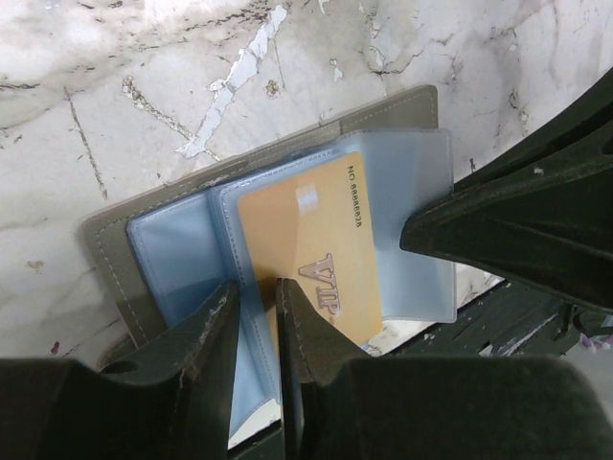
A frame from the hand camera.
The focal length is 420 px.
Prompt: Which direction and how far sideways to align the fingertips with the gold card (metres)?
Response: 0.016 m to the right

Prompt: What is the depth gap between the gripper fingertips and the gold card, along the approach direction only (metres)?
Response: 0.019 m

